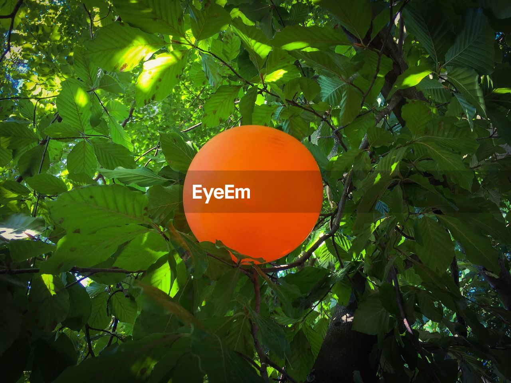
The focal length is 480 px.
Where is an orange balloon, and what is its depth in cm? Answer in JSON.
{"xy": [253, 191], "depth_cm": 72.3}
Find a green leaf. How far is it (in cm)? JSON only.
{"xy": [89, 248], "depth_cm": 66.5}
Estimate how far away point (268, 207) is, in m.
0.725
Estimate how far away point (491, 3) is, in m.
0.815
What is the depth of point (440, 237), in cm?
93.2
